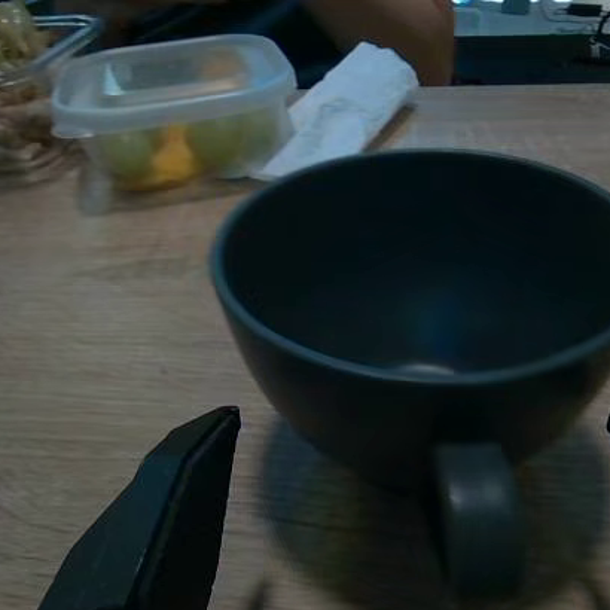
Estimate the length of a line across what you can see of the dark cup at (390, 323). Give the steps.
Physical span: about 8.8 cm
Opposite edges: (216, 240), (580, 414)
Span in pixels = sqrt((580 - 216)^2 + (414 - 240)^2) = 403 px
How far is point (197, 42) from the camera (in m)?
0.365
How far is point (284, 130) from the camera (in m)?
0.314
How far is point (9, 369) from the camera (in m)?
0.213
